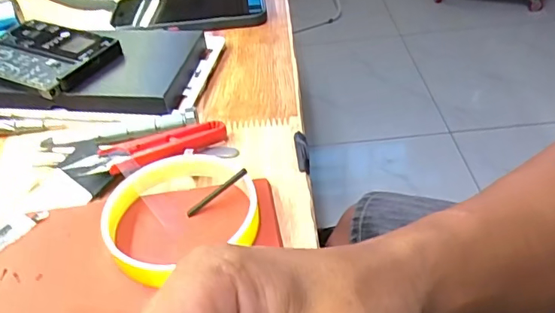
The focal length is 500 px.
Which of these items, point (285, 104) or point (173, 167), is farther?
point (285, 104)

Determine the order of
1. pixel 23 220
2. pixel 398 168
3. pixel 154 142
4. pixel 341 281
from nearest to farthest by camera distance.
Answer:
1. pixel 341 281
2. pixel 23 220
3. pixel 154 142
4. pixel 398 168

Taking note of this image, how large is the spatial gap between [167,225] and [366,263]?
0.451 feet

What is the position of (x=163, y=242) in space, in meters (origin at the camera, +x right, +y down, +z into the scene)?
(-0.062, 0.047, 0.269)

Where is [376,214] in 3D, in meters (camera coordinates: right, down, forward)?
(0.107, 0.062, 0.538)

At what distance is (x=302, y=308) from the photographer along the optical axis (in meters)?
0.152

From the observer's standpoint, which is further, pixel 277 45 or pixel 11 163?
pixel 277 45

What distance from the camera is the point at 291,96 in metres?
0.376

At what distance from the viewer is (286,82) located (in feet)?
1.280

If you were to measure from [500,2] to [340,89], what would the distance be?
602 millimetres

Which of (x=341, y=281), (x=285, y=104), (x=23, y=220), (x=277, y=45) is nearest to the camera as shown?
(x=341, y=281)

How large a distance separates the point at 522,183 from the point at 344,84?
51.71 inches

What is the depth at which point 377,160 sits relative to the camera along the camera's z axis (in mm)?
1453

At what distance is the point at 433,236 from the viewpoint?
206 mm

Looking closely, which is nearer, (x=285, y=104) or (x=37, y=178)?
(x=37, y=178)

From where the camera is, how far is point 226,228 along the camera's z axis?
278mm

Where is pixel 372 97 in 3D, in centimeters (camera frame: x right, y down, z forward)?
(30.2, -18.7, 157.5)

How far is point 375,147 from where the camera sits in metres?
1.416

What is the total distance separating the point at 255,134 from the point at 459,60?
137.6 cm

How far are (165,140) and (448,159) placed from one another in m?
1.333

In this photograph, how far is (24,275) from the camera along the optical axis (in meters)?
0.257

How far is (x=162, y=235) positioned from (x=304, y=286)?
134mm

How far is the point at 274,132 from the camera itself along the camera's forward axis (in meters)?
0.346
